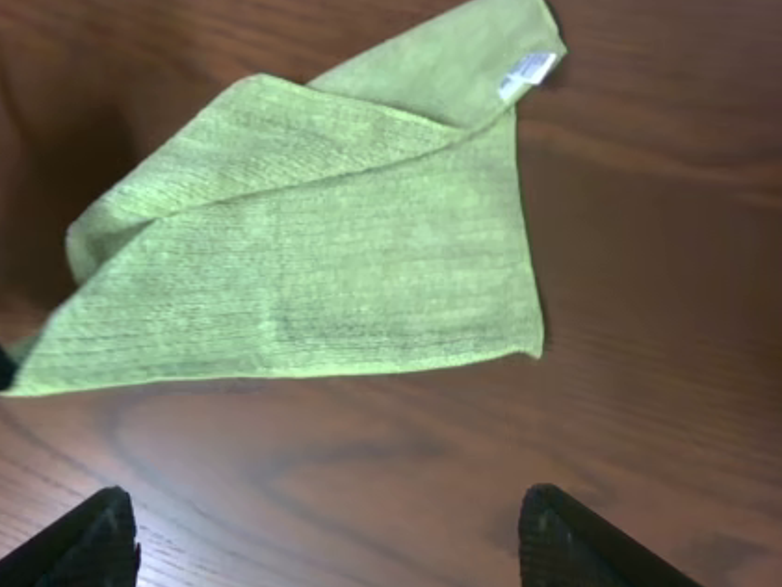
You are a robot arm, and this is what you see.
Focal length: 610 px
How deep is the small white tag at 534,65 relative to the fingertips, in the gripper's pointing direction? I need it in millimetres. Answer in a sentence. The axial distance from the jaws to the small white tag at 534,65 is 313 millimeters.
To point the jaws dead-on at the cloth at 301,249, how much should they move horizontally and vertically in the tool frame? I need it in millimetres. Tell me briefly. Move the gripper 12 millimeters left and 43 millimeters down.
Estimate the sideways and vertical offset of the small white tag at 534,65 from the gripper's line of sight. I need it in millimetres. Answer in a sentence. To point right at the small white tag at 534,65, I need to shift 125 millimeters right and 56 millimeters up.
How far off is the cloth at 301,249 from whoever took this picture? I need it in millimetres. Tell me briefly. The cloth appears at a camera distance of 355 millimeters.
